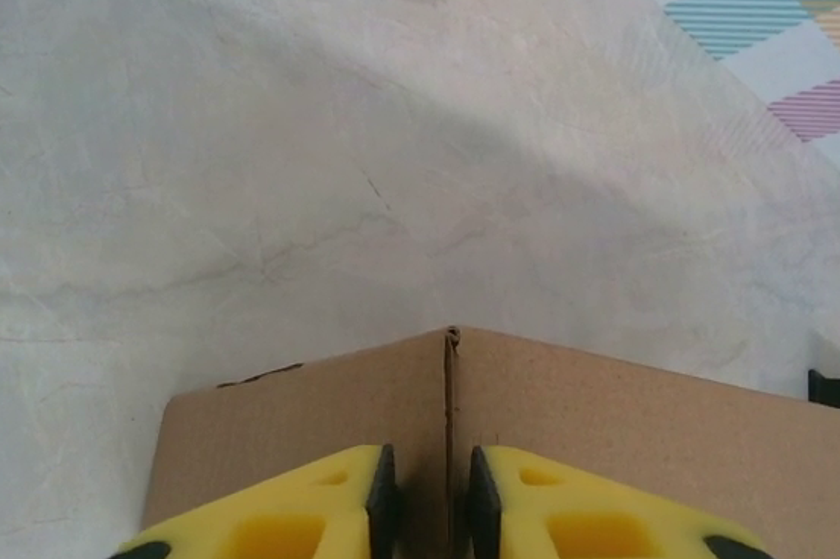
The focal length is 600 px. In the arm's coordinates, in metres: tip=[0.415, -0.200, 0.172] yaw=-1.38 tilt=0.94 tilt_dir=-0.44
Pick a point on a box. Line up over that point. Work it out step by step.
Box: pixel (635, 418)
Spot straight below the gripper: (413, 475)
Gap right in the picture ≈ 0.056 m
Gap up in the picture ≈ 0.009 m
Picture right, in the arm's axes = (cos(yaw), sin(yaw)) = (cos(-1.38), sin(-1.38)) = (0.190, -0.982)
Picture up, in the arm's axes = (-sin(yaw), cos(yaw)) = (0.982, 0.190)
Move = gap right * picture right + gap up * picture up = 0.056 * (0.190, -0.982) + 0.009 * (0.982, 0.190) = (0.019, -0.053) m
New position = tip + move = (0.415, -0.200) + (0.019, -0.053) = (0.434, -0.253) m
Distance to move = sqrt(0.019^2 + (-0.053)^2) = 0.056 m
Lined up before the move (within 0.02 m)? 0.056 >= 0.02, so no
